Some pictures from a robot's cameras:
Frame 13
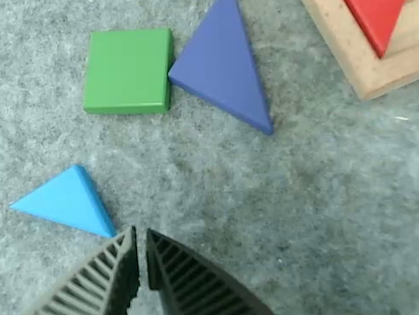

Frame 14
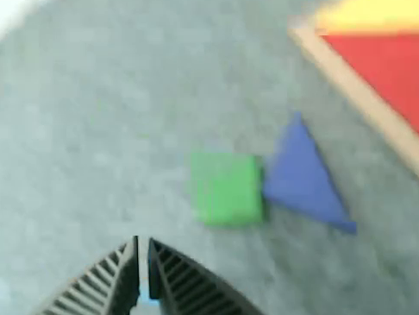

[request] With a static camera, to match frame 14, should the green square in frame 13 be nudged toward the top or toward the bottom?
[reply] Toward the bottom
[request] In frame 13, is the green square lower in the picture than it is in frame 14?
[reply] No
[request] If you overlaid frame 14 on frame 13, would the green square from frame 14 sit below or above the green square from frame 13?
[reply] Below
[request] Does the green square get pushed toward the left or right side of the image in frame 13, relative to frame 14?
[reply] Left
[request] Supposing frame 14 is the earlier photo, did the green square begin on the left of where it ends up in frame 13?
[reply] No
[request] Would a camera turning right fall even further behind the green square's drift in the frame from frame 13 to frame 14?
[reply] No
